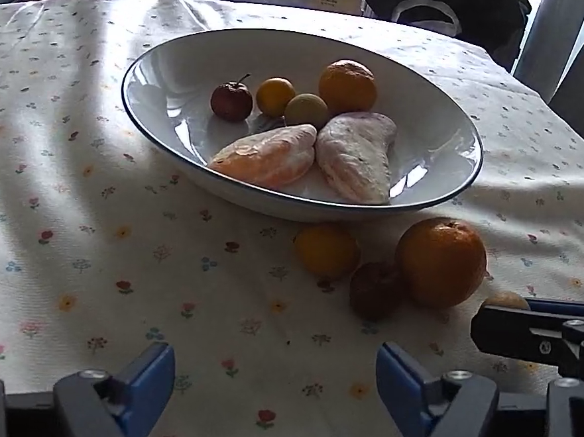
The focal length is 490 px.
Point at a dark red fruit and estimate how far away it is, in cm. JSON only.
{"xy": [376, 289], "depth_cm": 20.0}
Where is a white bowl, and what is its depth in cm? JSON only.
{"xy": [164, 57], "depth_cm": 29.0}
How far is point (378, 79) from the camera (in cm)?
32.9
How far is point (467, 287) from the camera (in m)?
0.203
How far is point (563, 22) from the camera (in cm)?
107.3
